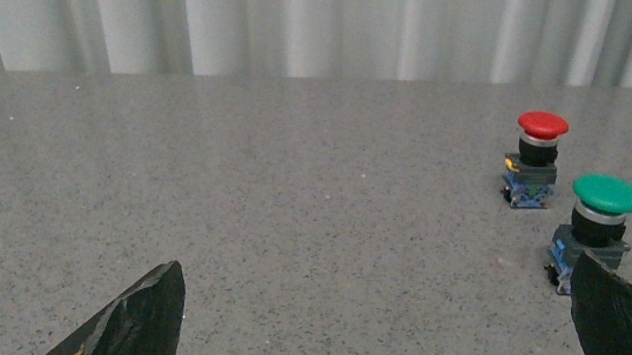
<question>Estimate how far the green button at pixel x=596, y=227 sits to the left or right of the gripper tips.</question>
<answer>For the green button at pixel x=596, y=227: 0.156 meters right.</answer>
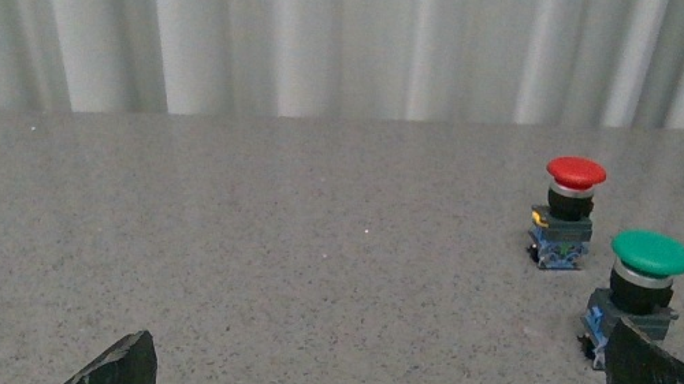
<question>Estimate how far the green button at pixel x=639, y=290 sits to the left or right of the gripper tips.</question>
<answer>For the green button at pixel x=639, y=290: 0.158 meters right.</answer>
